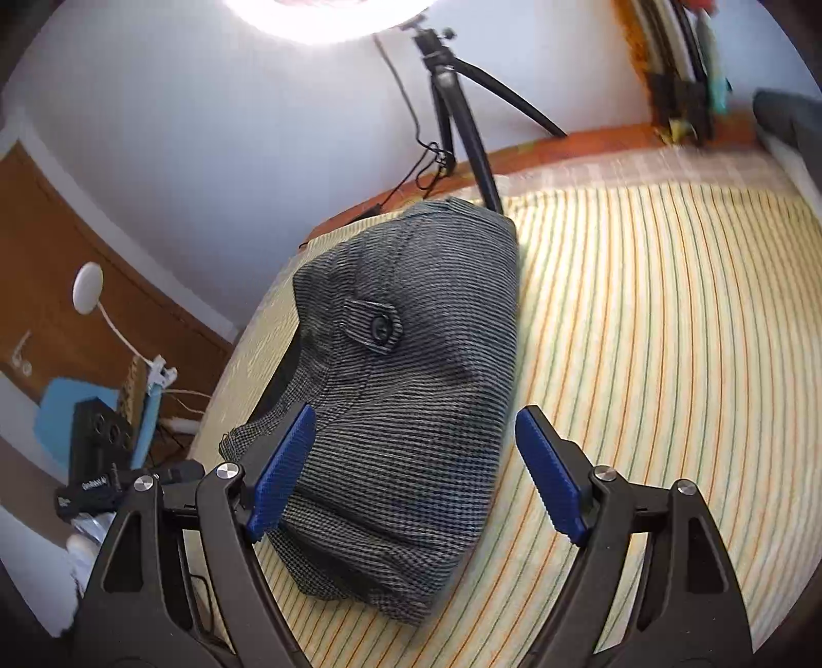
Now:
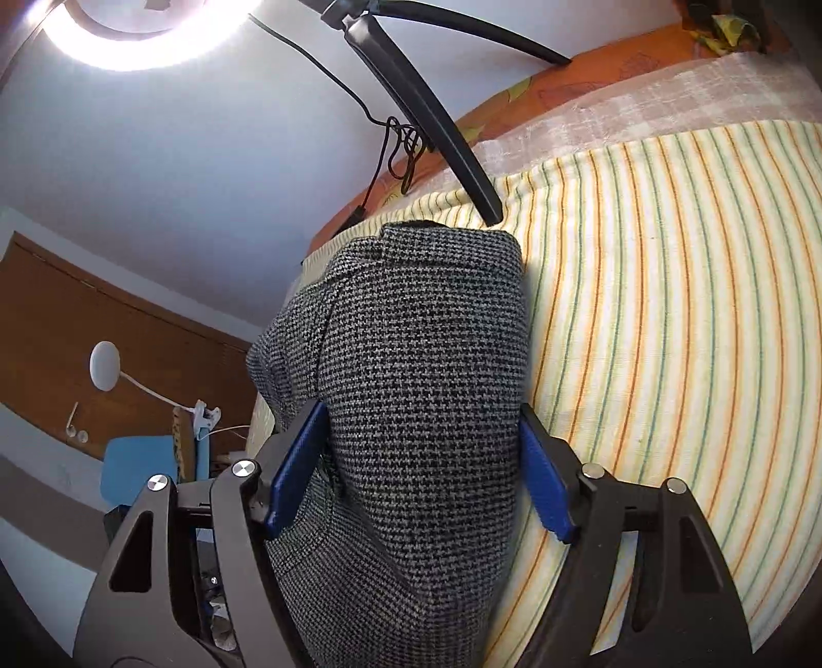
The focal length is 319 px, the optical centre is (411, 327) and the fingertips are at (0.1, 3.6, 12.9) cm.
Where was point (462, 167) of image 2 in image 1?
[485, 183]
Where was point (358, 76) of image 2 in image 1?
[422, 108]
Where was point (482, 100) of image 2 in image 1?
[497, 149]
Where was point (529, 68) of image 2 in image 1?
[536, 135]
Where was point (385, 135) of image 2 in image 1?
[422, 154]
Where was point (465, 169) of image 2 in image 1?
[486, 184]
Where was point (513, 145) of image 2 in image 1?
[515, 181]
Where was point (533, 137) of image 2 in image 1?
[530, 179]
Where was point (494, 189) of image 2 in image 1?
[501, 204]
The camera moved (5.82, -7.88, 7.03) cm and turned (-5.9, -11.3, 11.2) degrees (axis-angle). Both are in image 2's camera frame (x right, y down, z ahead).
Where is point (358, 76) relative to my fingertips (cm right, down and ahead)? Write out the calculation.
Same point in image 1: (422, 108)
Lens distortion: significant, but it mostly cancels in the depth
With the camera's turn undone = (422, 108) rotated by (5.9, 11.3, -11.2) degrees = (438, 48)
Shift in x = 438 − 358 = 80 px
Pixels from centre = 438 − 411 = 27 px
Depth = (focal length × move right − pixels from centre × move ahead) / shift = (319 × 5.82 − 27 × 7.03) / 80 = (1856.58 − 189.81) / 80 = 1666.77 / 80 = 20.8 cm
Right of the camera ≈ -4.6 cm
Down from the camera ≈ -21.6 cm
Offset = (right, down, depth) − fingertips = (-4.6, -21.6, 20.8) − (0.1, 3.6, 12.9) = (-4.7, -25.2, 7.9) cm
Is that point where the fingertips would close? no
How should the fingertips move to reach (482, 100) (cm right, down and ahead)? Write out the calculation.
Same point in image 1: (497, 149)
Lens distortion: significant, but it mostly cancels in the depth
With the camera's turn undone = (497, 149) rotated by (5.9, 11.3, -11.2) degrees = (532, 66)
Shift in x = 532 − 482 = 50 px
Pixels from centre = 532 − 411 = 121 px
Depth = (focal length × move right − pixels from centre × move ahead) / shift = (319 × 5.82 − 121 × 7.03) / 50 = (1856.58 − 850.63) / 50 = 1005.95 / 50 = 20.1 cm
Right of the camera ≈ 5.6 cm
Down from the camera ≈ -18.0 cm
Offset = (right, down, depth) − fingertips = (5.6, -18.0, 20.1) − (0.1, 3.6, 12.9) = (5.5, -21.6, 7.2) cm
Is that point where the fingertips would close? no
